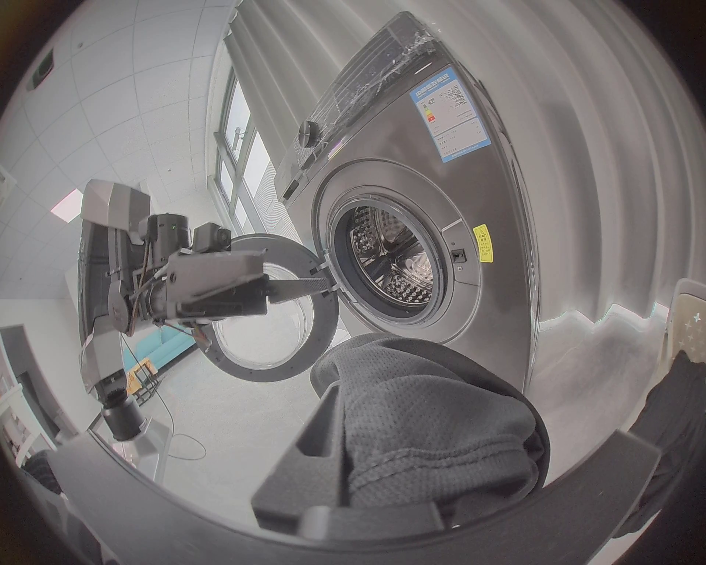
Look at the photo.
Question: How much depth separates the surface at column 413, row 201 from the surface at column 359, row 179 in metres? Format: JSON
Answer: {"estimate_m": 0.048}

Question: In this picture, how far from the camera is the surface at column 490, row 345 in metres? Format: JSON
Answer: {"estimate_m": 0.291}

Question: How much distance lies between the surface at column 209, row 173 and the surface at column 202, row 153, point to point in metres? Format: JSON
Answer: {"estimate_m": 0.655}

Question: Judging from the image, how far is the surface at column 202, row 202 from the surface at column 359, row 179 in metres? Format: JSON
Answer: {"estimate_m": 4.467}

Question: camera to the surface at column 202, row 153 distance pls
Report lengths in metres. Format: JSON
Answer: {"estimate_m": 2.245}

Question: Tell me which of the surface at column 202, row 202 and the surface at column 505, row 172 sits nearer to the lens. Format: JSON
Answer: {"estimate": "surface at column 505, row 172"}

